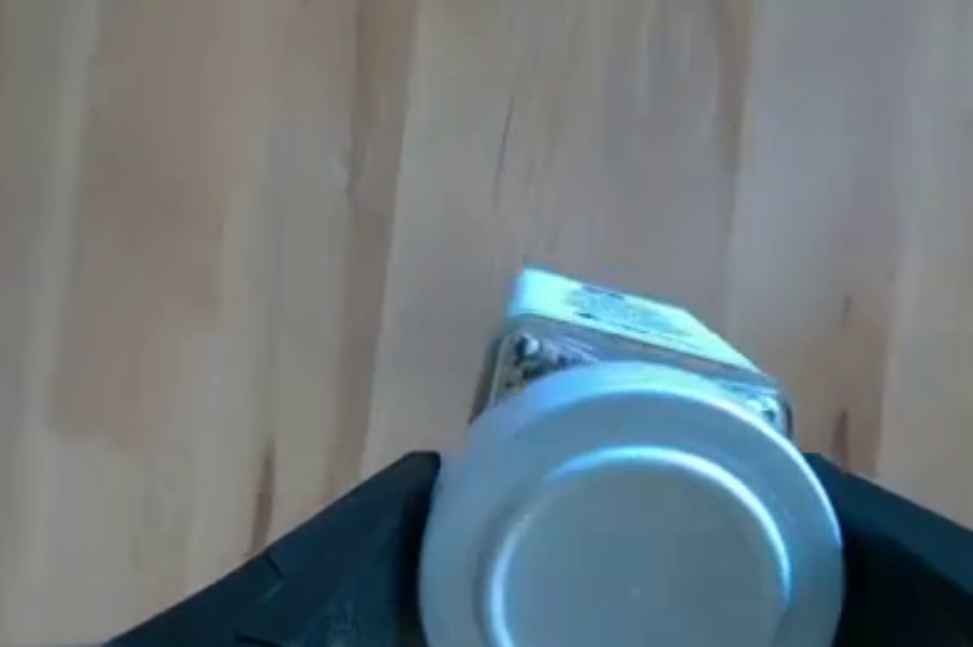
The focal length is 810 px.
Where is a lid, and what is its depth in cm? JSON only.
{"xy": [630, 581], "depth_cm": 8.2}
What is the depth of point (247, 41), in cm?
21.3
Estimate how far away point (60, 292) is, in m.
0.214
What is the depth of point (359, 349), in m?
0.210
